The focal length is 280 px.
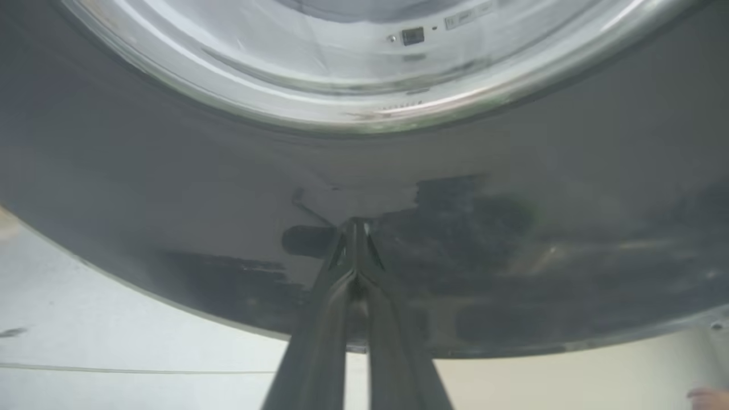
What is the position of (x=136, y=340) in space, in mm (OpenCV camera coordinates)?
(-375, 238, 452)

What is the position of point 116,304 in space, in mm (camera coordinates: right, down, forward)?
(-389, 170, 431)

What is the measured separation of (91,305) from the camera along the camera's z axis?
15.68 inches

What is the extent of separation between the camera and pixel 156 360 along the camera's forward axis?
479mm

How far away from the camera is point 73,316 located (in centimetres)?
37.4

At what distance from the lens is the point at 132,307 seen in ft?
1.494

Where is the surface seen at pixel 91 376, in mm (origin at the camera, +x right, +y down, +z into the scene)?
(-390, 259, 380)

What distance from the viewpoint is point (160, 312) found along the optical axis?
49.9 centimetres

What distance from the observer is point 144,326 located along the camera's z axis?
0.469m

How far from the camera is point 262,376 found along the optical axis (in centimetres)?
74.6

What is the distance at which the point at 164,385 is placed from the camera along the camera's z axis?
48.7cm

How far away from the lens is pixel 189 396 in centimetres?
52.9
